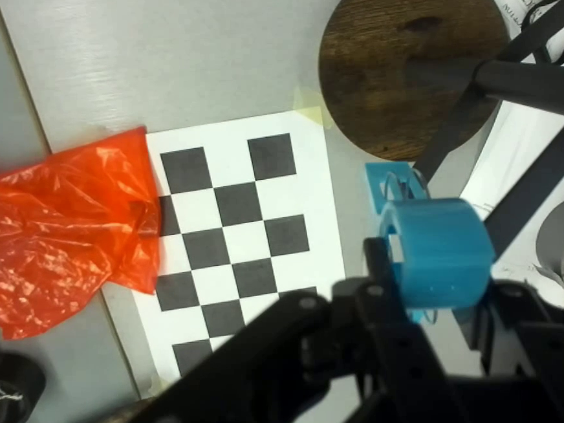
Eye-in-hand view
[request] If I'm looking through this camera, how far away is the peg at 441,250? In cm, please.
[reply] approximately 12.9 centimetres
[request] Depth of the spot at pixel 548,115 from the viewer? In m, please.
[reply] approximately 0.425 metres
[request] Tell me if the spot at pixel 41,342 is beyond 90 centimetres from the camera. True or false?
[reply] false
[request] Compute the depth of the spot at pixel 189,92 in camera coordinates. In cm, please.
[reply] approximately 42.8 centimetres
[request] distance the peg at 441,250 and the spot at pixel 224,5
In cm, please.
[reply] approximately 34.4 centimetres
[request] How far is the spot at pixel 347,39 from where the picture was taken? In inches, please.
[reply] approximately 15.5 inches
